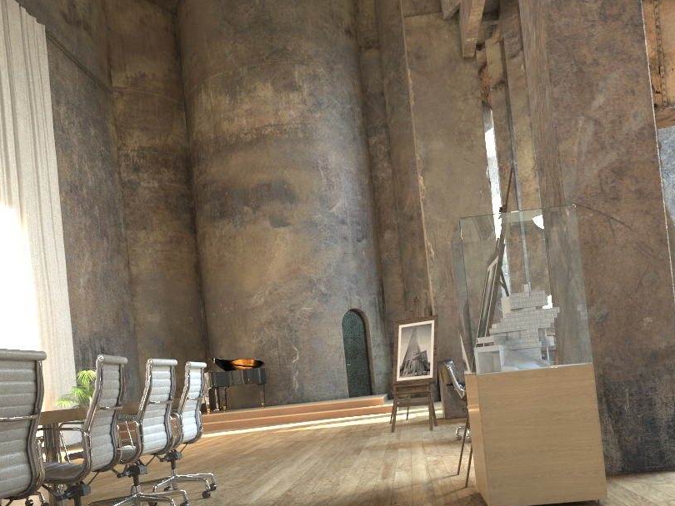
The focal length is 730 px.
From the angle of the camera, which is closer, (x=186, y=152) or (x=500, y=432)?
(x=500, y=432)

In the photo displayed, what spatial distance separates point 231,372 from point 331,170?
19.5 ft

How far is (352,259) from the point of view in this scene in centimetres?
1918

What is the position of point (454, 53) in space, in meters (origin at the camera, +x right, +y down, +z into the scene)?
(1.87, -3.13, 12.26)

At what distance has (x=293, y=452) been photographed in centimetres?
827

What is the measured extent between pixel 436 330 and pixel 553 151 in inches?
206

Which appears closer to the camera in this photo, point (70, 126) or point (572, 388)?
point (572, 388)

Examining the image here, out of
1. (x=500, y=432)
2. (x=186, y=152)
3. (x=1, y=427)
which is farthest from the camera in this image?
(x=186, y=152)

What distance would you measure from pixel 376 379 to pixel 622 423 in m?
14.6

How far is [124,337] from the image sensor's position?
18.1 m

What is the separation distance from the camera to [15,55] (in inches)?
574

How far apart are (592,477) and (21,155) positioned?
13.0 meters

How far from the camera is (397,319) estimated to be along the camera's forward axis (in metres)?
20.0

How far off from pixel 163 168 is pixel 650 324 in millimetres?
17293

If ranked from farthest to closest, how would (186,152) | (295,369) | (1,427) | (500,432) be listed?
1. (186,152)
2. (295,369)
3. (500,432)
4. (1,427)

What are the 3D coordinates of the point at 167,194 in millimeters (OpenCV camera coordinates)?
(-4581, -1542, 20211)

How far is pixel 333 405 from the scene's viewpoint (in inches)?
619

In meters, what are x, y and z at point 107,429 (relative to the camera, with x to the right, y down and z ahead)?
(-1.28, 0.97, 3.98)

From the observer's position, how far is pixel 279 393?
18060 mm

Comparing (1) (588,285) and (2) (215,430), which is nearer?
(1) (588,285)

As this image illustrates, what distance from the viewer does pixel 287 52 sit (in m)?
19.6

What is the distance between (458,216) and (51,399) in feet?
26.9

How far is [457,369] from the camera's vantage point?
450 inches
